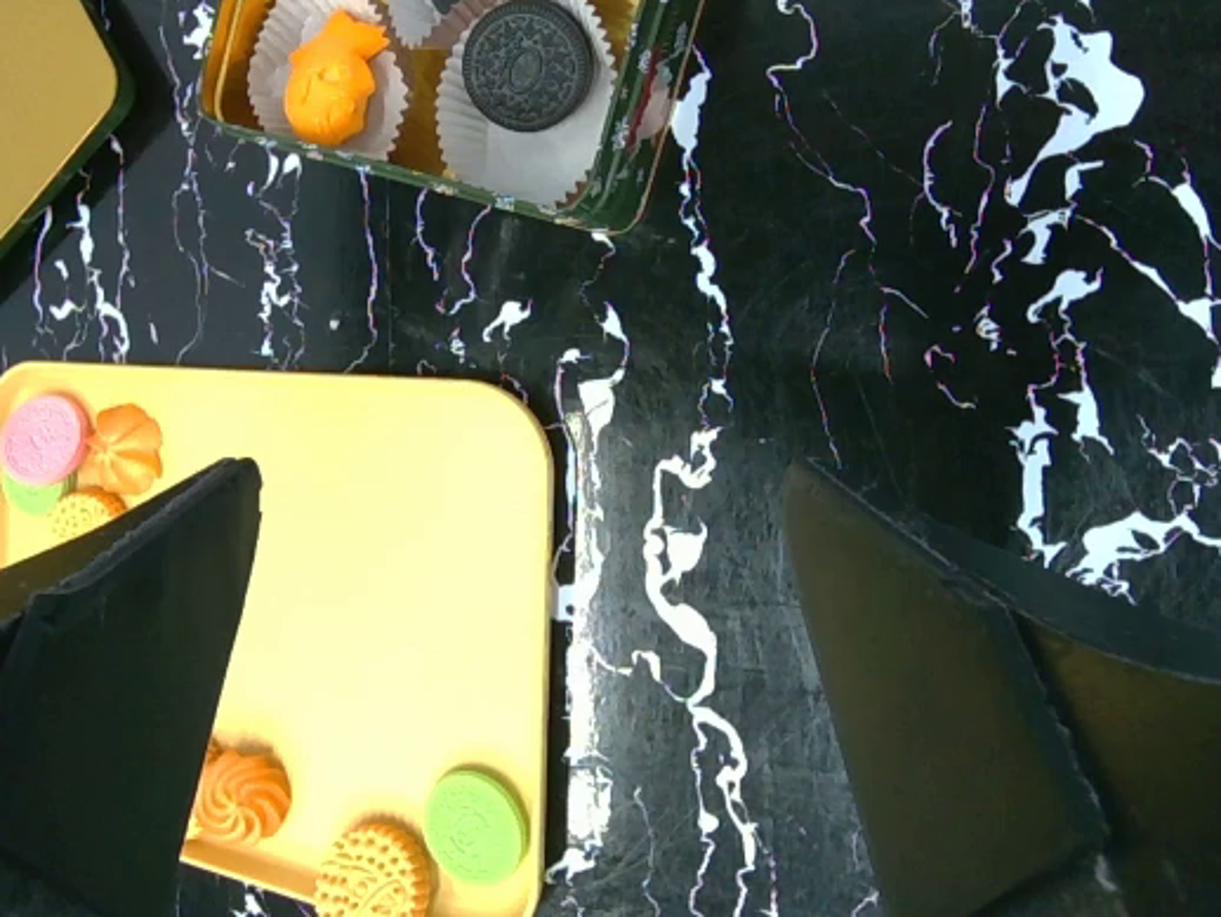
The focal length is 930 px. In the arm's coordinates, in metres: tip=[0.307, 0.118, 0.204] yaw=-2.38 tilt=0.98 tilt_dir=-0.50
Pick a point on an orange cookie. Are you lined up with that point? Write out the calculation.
Orange cookie: pixel (373, 871)
Where the gripper would land if lowered straight down: (749, 439)
Gap right in the image ~ -0.148 m
Gap up in the image ~ -0.173 m
Image right, in the arm's axes = (cos(yaw), sin(yaw)) = (cos(-2.38), sin(-2.38)) = (-0.724, -0.690)
Image up, in the arm's axes = (-sin(yaw), cos(yaw)) = (0.690, -0.724)
Move = gap right * image right + gap up * image up = -0.148 * (-0.724, -0.690) + (-0.173) * (0.690, -0.724) = (-0.012, 0.227) m
New position = tip + move = (0.307, 0.118) + (-0.012, 0.227) = (0.295, 0.345) m
Distance to move = sqrt((-0.012)**2 + 0.227**2) = 0.227 m
Lined up (within 0.02 m)? 0.227 >= 0.02, so no
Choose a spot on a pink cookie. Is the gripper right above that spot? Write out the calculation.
Pink cookie: pixel (43, 434)
Where the gripper would land if lowered straight down: (749, 439)
Gap right in the image ~ -0.331 m
Gap up in the image ~ -0.001 m
Image right, in the arm's axes = (cos(yaw), sin(yaw)) = (cos(-2.38), sin(-2.38)) = (-0.724, -0.690)
Image up, in the arm's axes = (-sin(yaw), cos(yaw)) = (0.690, -0.724)
Move = gap right * image right + gap up * image up = -0.331 * (-0.724, -0.690) + (-0.001) * (0.690, -0.724) = (0.239, 0.229) m
New position = tip + move = (0.307, 0.118) + (0.239, 0.229) = (0.546, 0.347) m
Distance to move = sqrt(0.239**2 + 0.229**2) = 0.331 m
Lined up (within 0.02 m)? 0.331 >= 0.02, so no
